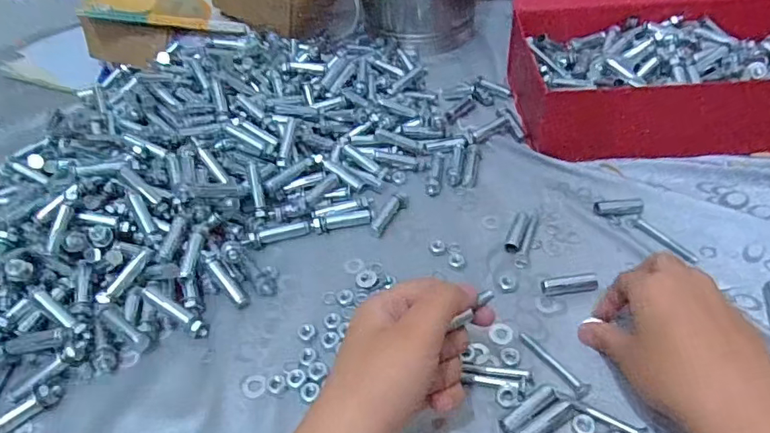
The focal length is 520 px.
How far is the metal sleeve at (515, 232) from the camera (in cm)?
42.5
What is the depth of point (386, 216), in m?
0.44
